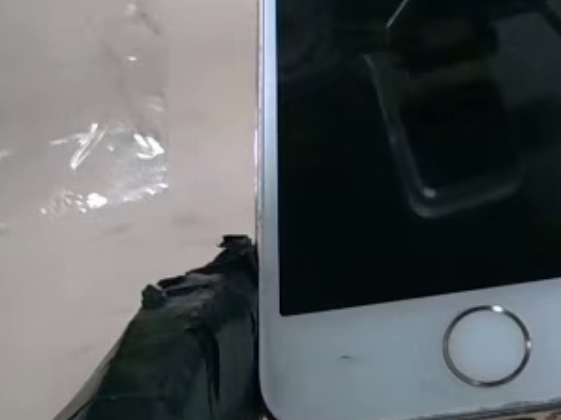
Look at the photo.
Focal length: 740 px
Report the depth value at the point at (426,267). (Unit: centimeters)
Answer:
8.9 centimeters
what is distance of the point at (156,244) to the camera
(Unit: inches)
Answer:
6.4 inches
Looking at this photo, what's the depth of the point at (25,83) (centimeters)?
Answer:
17.7 centimeters
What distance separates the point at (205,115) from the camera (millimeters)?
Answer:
168 millimeters
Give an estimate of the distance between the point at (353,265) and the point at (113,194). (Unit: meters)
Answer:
0.089 meters
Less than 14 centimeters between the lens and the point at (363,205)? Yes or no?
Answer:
yes
